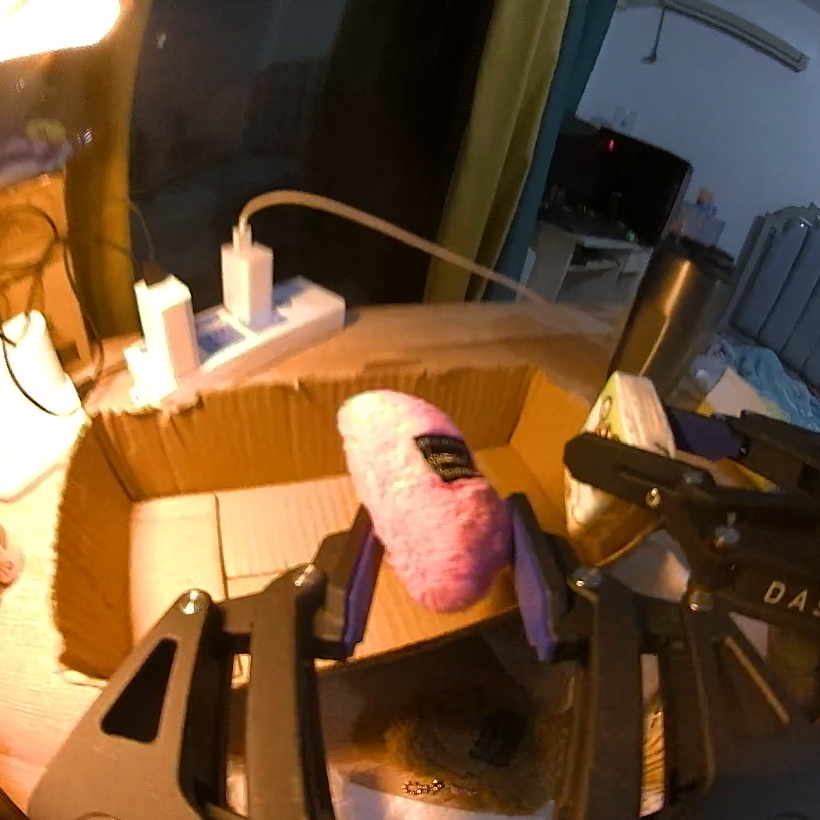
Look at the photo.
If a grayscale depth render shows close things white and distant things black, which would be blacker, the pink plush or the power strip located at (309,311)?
the power strip
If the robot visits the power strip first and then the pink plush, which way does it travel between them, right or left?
right
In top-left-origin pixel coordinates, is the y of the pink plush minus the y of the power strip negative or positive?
positive
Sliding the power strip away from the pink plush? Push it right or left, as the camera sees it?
left
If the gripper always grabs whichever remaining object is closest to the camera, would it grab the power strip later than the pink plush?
yes
